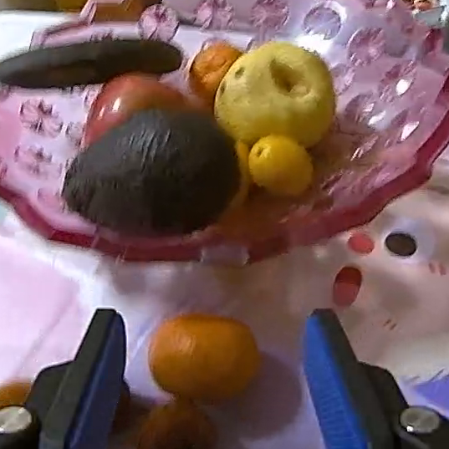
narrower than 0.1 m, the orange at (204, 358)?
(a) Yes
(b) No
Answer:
a
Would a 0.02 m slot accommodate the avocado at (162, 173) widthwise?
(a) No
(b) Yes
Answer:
a
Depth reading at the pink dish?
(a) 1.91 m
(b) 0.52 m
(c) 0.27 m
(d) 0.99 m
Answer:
c
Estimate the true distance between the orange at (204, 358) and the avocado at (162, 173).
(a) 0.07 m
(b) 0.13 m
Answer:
a
